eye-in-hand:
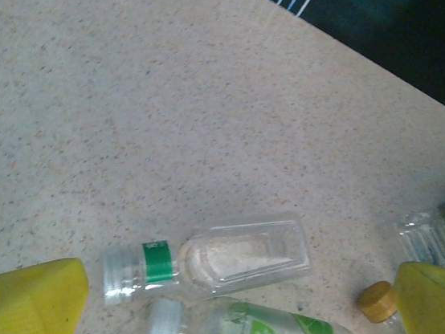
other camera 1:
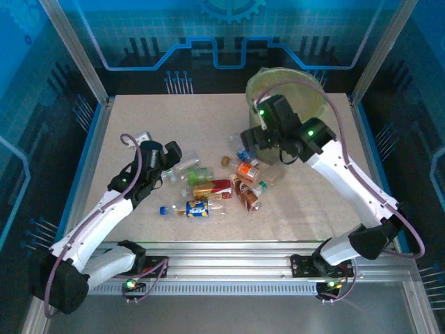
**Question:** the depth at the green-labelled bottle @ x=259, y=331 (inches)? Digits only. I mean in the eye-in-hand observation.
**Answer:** 8.7

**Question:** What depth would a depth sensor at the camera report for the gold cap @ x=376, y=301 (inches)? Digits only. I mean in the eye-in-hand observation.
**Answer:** 11.3

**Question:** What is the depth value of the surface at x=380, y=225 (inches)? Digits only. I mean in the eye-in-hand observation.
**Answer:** 14.8

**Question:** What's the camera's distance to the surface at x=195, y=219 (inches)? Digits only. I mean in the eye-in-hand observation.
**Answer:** 11.8

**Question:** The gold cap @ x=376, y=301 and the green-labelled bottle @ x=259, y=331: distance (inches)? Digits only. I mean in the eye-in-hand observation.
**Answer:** 5.4

